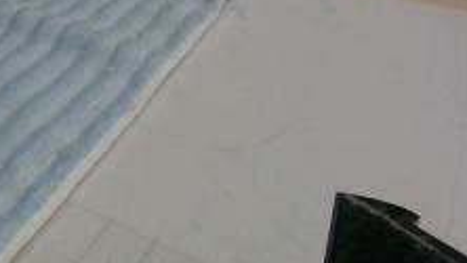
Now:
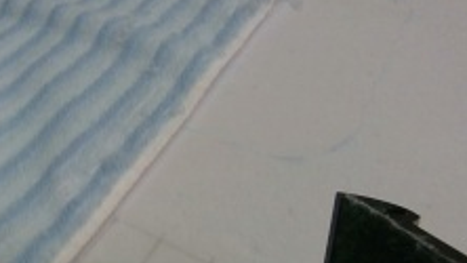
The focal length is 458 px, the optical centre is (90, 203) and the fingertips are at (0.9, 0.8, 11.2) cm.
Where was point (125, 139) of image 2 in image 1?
[80, 132]
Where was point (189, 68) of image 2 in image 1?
[141, 69]
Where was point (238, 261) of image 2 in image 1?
[180, 239]
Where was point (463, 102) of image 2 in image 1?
[384, 101]
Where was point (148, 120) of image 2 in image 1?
[102, 115]
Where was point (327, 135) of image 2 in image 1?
[263, 129]
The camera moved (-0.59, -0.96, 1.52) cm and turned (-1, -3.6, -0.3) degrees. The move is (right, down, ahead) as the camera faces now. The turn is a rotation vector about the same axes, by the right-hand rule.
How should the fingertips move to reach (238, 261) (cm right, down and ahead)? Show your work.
In image 1: (180, 239)
Lens distortion: small
Corrected for the turn = (180, 239) rotated by (1, 3.6, 0.3) degrees = (210, 232)
Shift in y = 232 - 261 = -29 px
Pixels from centre = 232 - 203 = 29 px
Depth = (focal length * move down - pixels from centre * move ahead) / shift = (458 * (-0.96) - 29 * 1.52) / (-29) = (-439.68 - 44.08) / (-29) = -483.76 / (-29) = 16.7 cm
Right of the camera = (x - centre x) * depth / focal length = (238 - 90) * 16.7 / 458 = 5.4 cm
Down from the camera = (y - centre y) * depth / focal length = (261 - 203) * 16.7 / 458 = 2.1 cm
Offset = (right, down, depth) - fingertips = (5.4, 2.1, 16.7) - (0.9, 0.8, 11.2) = (4.5, 1.3, 5.5) cm
Between the fingers? no
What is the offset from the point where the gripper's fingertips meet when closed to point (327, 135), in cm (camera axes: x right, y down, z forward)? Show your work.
In image 1: (263, 129)
Lens distortion: small
Corrected for the turn = (263, 129) rotated by (1, 3.6, 0.3) degrees = (298, 120)
Shift in x = 298 - 327 = -29 px
Pixels from centre = 298 - 90 = 208 px
Depth = (focal length * move right - pixels from centre * move ahead) / shift = (458 * (-0.59) - 208 * 1.52) / (-29) = (-270.22 - 316.16) / (-29) = -586.38 / (-29) = 20.2 cm
Right of the camera = (x - centre x) * depth / focal length = (327 - 90) * 20.2 / 458 = 10.5 cm
Down from the camera = (y - centre y) * depth / focal length = (135 - 203) * 20.2 / 458 = -3.0 cm
Offset = (right, down, depth) - fingertips = (10.5, -3.0, 20.2) - (0.9, 0.8, 11.2) = (9.6, -3.8, 9.0) cm
Between the fingers? no
